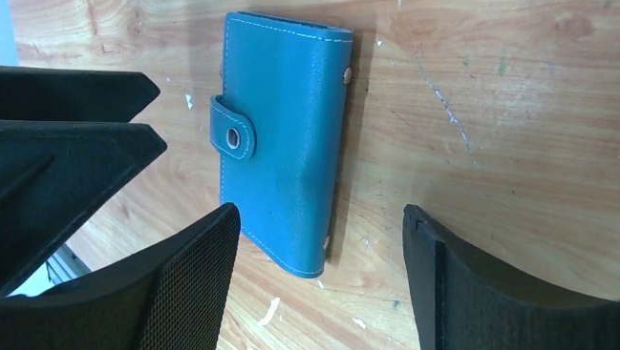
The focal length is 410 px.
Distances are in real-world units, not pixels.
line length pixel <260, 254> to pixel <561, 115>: 6.6 in
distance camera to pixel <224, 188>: 8.4 in
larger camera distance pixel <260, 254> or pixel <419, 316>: Pixel <260, 254>
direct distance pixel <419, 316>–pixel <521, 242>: 1.6 in
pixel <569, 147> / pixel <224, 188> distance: 6.2 in
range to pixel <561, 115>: 4.2 in
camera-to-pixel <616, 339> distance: 1.5 in
